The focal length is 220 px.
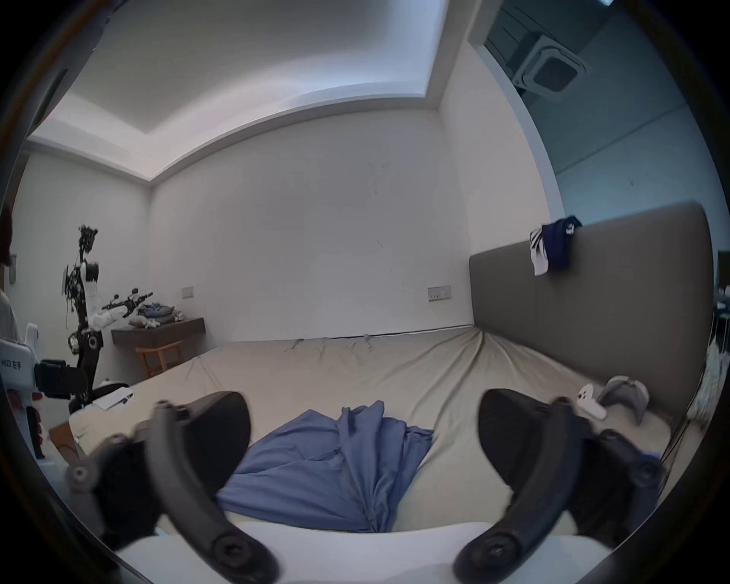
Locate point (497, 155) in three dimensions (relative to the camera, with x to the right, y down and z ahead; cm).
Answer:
(72.6, -75.1, 88.1)

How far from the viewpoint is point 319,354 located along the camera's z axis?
1.20 metres

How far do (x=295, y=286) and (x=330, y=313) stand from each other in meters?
0.33

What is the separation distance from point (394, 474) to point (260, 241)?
1674 millimetres

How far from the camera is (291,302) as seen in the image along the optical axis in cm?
155.3

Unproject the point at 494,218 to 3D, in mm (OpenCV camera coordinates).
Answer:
(771, -437, 1086)

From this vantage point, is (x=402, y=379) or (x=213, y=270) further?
(x=213, y=270)

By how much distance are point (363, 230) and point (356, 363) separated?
0.93m

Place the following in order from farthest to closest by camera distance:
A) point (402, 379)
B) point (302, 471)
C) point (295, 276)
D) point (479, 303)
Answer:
point (295, 276) > point (479, 303) > point (402, 379) > point (302, 471)

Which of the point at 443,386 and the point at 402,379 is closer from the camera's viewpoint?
the point at 443,386

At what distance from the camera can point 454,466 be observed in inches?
12.93

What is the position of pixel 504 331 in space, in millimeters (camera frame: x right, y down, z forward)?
(770, 218, 1018)

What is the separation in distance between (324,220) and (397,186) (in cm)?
60.2

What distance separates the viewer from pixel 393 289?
1.52m

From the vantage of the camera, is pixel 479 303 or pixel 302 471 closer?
pixel 302 471

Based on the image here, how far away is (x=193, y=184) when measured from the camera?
4.994 feet

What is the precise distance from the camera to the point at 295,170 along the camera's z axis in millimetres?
1490

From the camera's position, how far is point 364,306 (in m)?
1.53

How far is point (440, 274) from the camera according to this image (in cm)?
150.0

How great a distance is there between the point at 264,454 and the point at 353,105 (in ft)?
7.12

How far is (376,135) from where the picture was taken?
57.00 inches

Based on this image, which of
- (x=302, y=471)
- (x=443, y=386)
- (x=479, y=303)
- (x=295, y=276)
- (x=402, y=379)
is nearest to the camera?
(x=302, y=471)

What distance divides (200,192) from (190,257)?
0.63m
